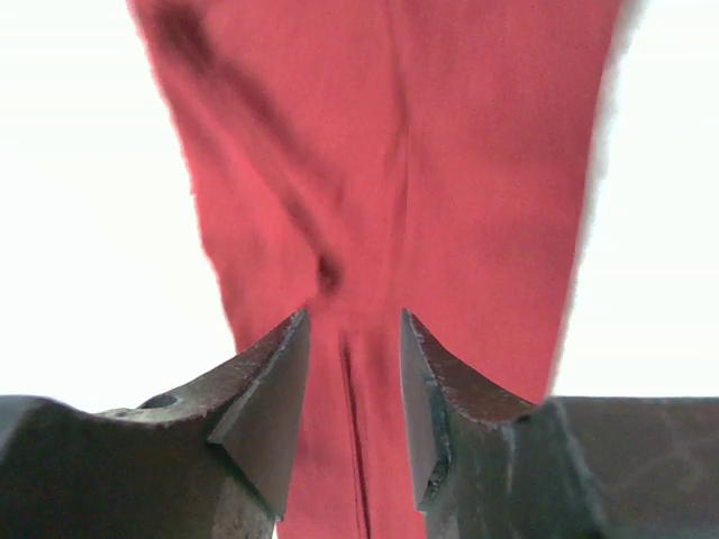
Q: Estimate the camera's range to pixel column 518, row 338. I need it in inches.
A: Close to 8.6in.
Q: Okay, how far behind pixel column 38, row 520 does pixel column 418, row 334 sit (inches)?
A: By about 3.3in.
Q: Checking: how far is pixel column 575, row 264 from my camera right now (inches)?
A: Close to 7.7in.
